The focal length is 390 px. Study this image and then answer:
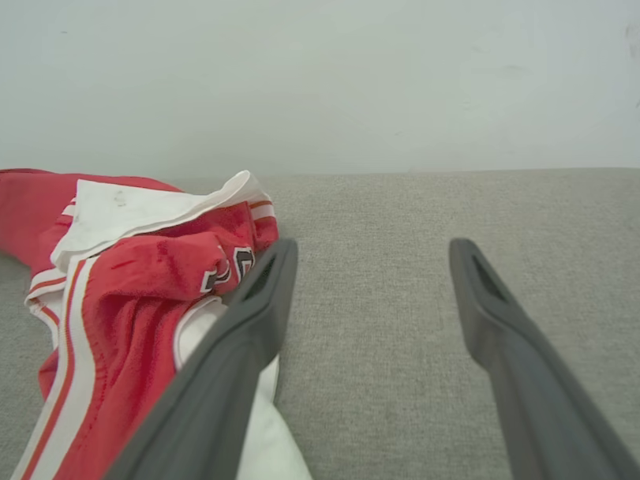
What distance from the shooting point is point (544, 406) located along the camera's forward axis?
0.195 feet

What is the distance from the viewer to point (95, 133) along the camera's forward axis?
0.671 metres

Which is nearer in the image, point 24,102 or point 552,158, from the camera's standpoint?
point 552,158

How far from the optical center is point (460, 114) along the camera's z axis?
54.2cm

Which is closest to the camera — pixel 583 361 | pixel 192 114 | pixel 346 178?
pixel 583 361

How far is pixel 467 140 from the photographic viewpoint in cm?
56.1

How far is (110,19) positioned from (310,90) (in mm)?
298

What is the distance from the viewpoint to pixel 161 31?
0.559 meters

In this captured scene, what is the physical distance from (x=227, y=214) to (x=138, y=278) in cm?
8.4

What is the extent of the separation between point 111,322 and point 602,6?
61.8cm

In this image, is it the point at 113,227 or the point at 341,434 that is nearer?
the point at 341,434

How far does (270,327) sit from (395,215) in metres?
0.255

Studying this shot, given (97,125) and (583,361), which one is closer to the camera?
(583,361)

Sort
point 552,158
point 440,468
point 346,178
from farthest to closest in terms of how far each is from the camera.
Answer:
point 552,158, point 346,178, point 440,468

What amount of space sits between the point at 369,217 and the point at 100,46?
52.1cm

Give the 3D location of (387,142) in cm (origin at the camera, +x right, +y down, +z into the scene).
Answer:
(10.4, -15.3, 58.7)

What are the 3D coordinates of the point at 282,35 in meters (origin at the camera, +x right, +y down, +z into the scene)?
(-0.052, -0.284, 0.530)

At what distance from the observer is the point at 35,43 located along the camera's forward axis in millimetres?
603

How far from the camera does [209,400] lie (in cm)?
6.7

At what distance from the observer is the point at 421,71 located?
0.520 metres

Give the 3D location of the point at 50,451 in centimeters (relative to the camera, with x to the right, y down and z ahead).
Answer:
(-10.9, 8.6, 16.7)

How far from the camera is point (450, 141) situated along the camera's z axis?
1.863 feet

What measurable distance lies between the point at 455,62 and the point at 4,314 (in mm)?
547
